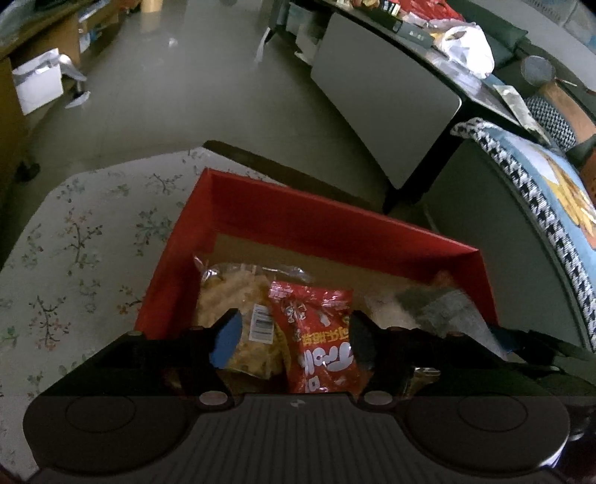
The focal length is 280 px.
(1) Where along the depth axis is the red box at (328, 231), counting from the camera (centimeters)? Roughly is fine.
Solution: 25 centimetres.
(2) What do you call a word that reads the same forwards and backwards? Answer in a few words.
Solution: It's a palindrome
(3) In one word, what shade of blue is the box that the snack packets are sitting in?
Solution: Red
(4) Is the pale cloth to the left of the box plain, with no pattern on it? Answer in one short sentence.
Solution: No, it has a pattern of small plants on it.
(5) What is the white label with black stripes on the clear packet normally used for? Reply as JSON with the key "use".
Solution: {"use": "being scanned to identify the product"}
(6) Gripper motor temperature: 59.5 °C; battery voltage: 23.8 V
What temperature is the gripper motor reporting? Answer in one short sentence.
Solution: The gripper motor is reporting 59.5 °C.
